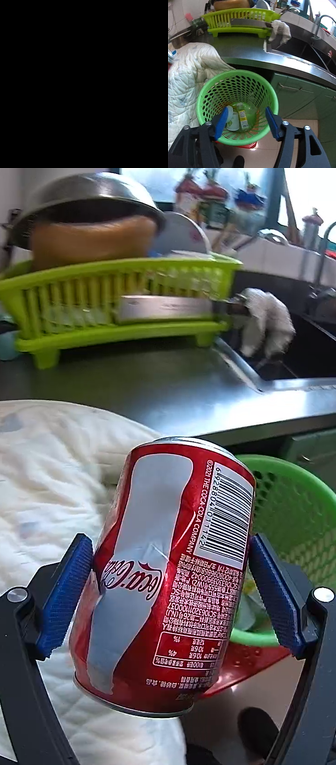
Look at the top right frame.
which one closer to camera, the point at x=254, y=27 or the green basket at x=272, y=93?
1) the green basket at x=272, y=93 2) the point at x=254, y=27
1
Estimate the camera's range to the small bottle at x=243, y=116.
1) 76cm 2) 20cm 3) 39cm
3
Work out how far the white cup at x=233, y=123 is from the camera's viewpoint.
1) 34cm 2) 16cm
1
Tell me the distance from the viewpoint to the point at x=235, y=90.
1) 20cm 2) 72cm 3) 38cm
3
